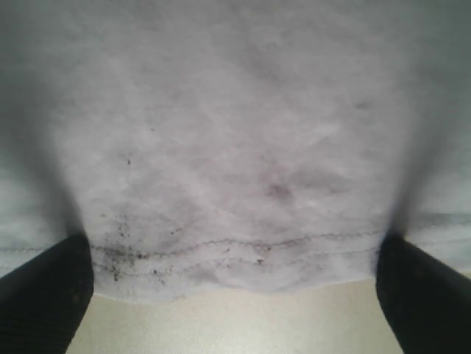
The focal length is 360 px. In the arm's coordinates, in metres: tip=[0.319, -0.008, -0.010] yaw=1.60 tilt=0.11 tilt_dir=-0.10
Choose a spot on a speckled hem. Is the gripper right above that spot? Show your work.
Speckled hem: at (235, 250)
Where the gripper would land: (238, 258)
Error right in the image ≈ -0.001 m
Error up in the image ≈ 0.003 m
Image right, in the arm's axes = (cos(yaw), sin(yaw)) = (cos(1.60), sin(1.60)) = (-0.029, 1.000)
Image up, in the arm's axes = (-sin(yaw), cos(yaw)) = (-1.000, -0.029)
Move = error right × image right + error up × image up = -0.001 × (-0.029, 1.000) + 0.003 × (-1.000, -0.029) = (-0.003, -0.001) m
Target = tip + move = (0.319, -0.008) + (-0.003, -0.001) = (0.316, -0.009) m
Distance to move = √((-0.003)² + (-0.001)²) = 0.003 m
Lined up (within 0.02 m)? 0.003 < 0.02, so yes
